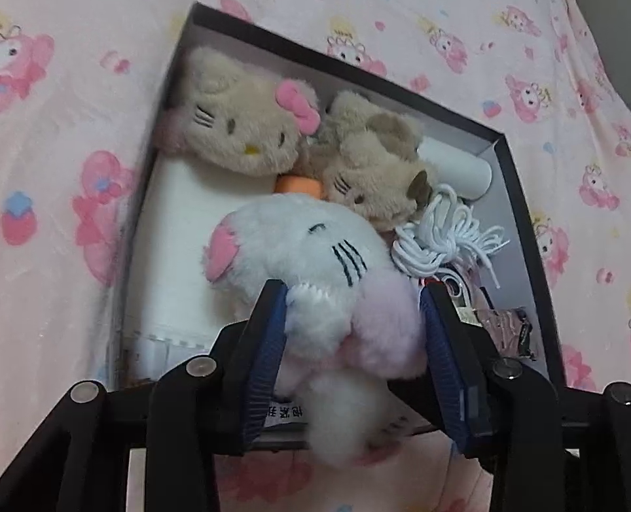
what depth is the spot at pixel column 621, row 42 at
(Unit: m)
0.676 m
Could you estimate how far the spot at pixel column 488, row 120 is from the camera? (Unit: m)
0.476 m
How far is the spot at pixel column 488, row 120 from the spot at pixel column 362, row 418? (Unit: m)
0.469 m
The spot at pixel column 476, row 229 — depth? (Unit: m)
0.286 m
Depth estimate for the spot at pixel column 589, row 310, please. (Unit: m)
0.381 m
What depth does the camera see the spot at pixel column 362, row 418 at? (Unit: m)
0.128 m
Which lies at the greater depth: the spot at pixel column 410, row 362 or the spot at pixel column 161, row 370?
the spot at pixel column 161, row 370
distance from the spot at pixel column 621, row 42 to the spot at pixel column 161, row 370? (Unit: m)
1.118 m
